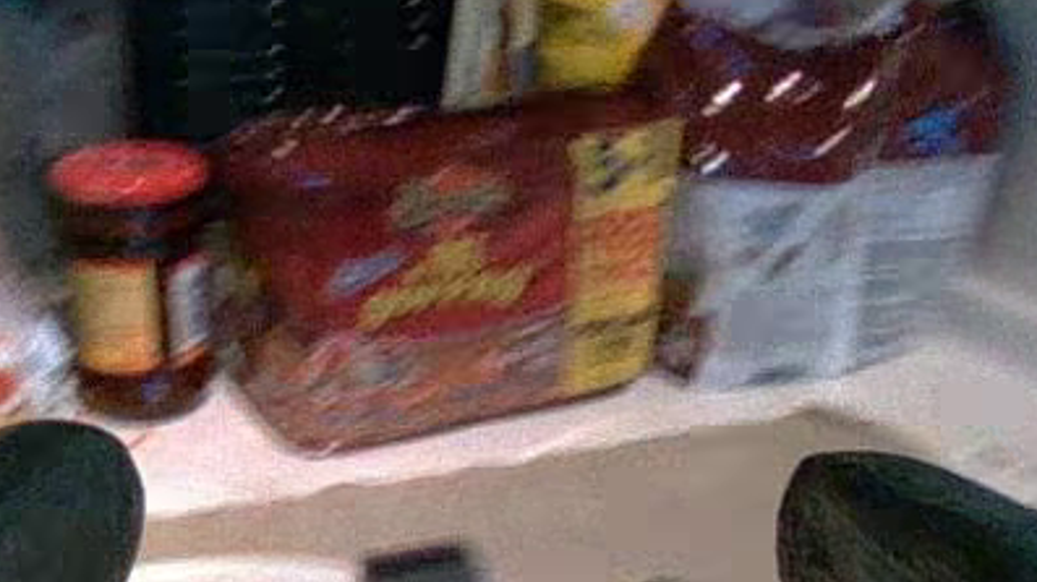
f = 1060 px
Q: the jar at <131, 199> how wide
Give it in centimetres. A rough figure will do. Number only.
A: 6
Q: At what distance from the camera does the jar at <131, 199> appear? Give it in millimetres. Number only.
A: 426
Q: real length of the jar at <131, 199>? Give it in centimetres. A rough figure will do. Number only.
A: 12
